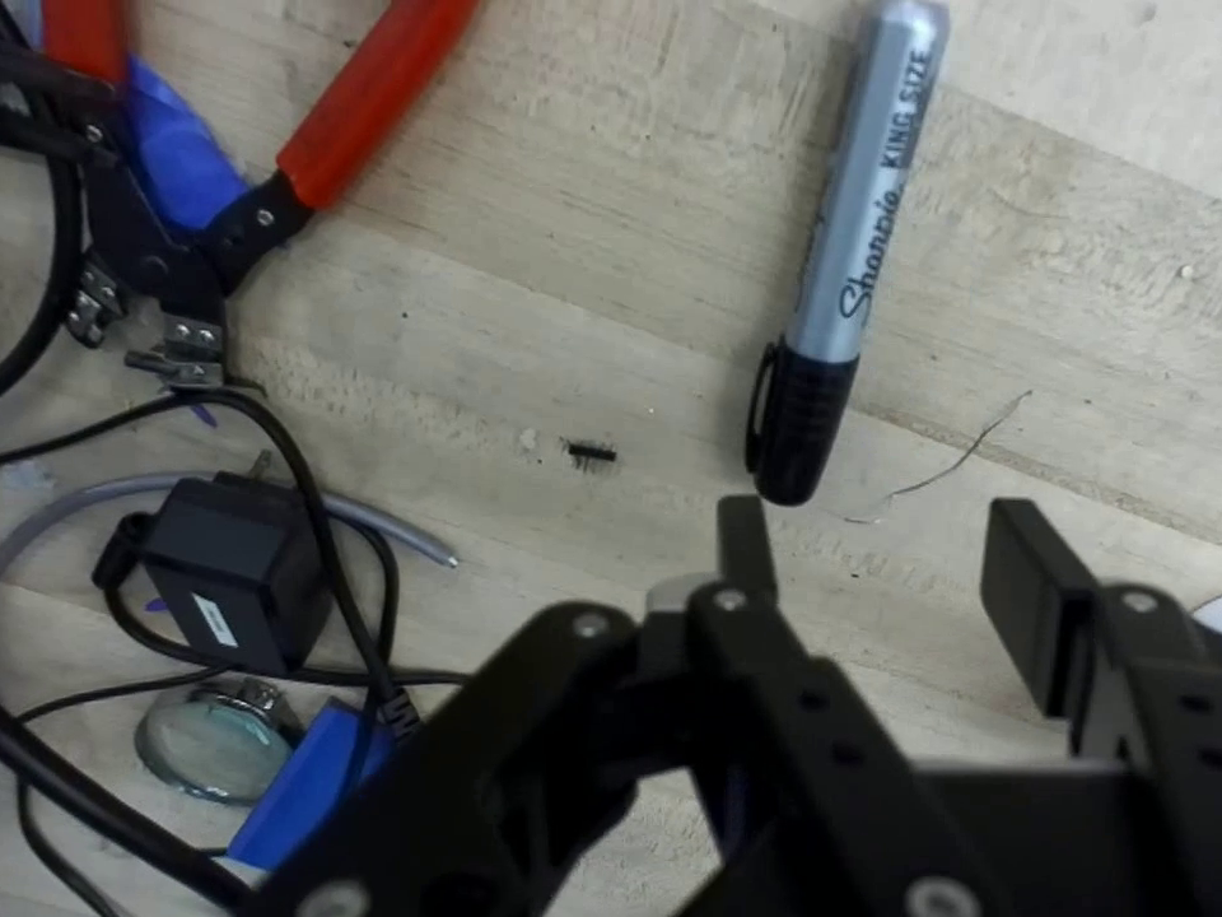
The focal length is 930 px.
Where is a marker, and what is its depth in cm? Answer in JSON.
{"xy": [810, 364], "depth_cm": 25.6}
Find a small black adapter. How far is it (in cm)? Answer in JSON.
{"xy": [227, 552], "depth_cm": 26.9}
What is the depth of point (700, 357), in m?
0.277
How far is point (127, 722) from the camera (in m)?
0.377
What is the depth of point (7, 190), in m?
0.268
